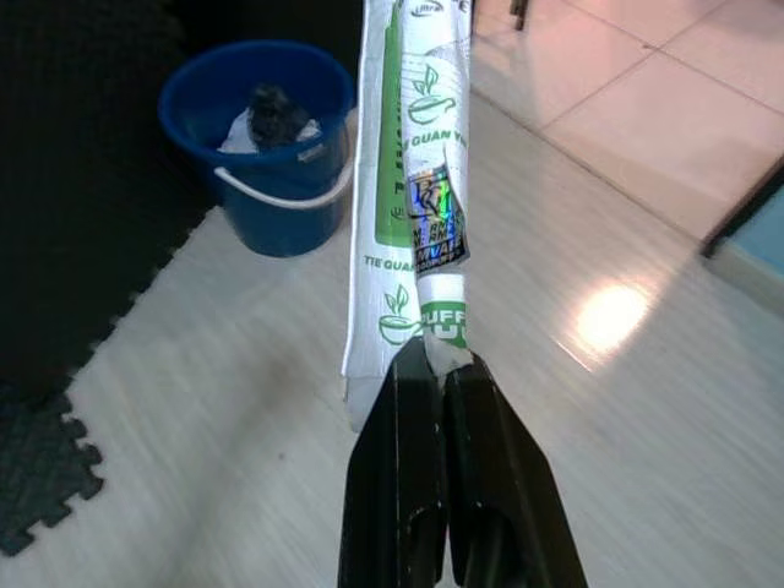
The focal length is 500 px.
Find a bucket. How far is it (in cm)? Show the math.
Position in the image: (278, 195)
Opposite edges: (208, 185), (352, 84)
Size in pixels = √((352 − 208)² + (185 − 84)²) = 176 px
Physical size ≈ 26.7 cm
Depth = focal length × physical size ÷ size in pixels = 500 × 26.7 ÷ 176 = 75.9 cm
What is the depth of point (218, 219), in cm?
96.7
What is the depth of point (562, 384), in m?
0.788
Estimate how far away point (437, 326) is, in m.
0.095
